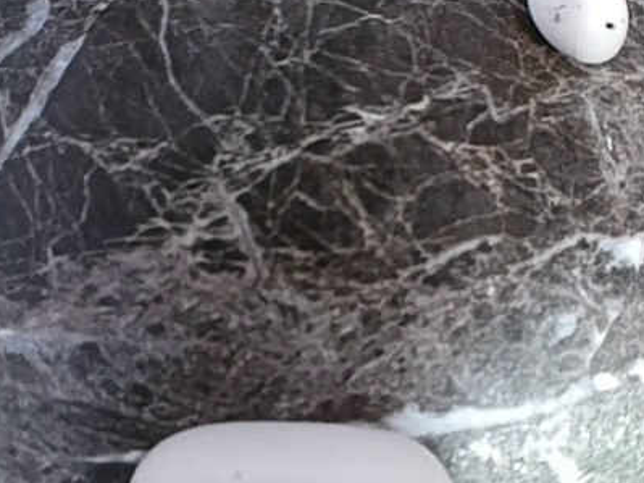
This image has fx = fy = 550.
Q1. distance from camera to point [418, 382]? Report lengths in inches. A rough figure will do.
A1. 4 inches

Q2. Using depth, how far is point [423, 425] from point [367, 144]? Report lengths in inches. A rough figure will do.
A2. 2 inches

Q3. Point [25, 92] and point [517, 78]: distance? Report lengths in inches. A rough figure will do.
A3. 3 inches

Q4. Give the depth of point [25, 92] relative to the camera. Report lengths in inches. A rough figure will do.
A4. 3 inches

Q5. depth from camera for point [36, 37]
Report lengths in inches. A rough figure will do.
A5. 3 inches

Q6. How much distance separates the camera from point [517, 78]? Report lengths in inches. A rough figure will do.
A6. 4 inches

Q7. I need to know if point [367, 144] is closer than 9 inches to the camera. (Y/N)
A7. Y

